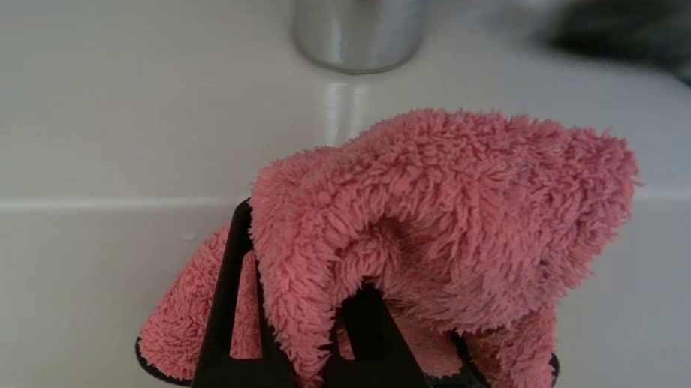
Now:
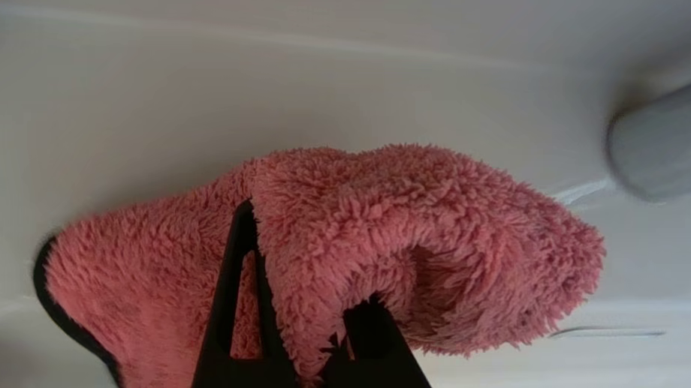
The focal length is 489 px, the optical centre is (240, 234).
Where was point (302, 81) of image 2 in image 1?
[12, 75]
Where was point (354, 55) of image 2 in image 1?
[76, 49]
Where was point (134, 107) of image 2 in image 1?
out of view
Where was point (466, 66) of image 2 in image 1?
[199, 39]
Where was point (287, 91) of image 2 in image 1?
out of view
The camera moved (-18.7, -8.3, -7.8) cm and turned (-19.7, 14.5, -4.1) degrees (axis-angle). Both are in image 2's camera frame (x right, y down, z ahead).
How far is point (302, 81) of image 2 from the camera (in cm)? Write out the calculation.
Match in image 1: (12, 75)
Lens distortion: small
With the camera's turn undone = (12, 75) rotated by (19.7, -14.5, 4.1) degrees = (-222, -237)
Parallax in x = -222 - 302 = -524 px
Pixels from centre = -222 - 240 = -462 px
Depth = (focal length * move right - pixels from centre * move ahead) / parallax = (489 * (-18.7) - (-462) * (-7.8)) / (-524) = (-9144.3 - 3603.6) / (-524) = -12747.9 / (-524) = 24.3 cm
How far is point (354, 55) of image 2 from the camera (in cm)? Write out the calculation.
Match in image 1: (76, 49)
Lens distortion: small
With the camera's turn undone = (76, 49) rotated by (19.7, -14.5, 4.1) degrees = (-119, -259)
Parallax in x = -119 - 354 = -473 px
Pixels from centre = -119 - 240 = -359 px
Depth = (focal length * move right - pixels from centre * move ahead) / parallax = (489 * (-18.7) - (-359) * (-7.8)) / (-473) = (-9144.3 - 2800.2) / (-473) = -11944.5 / (-473) = 25.3 cm
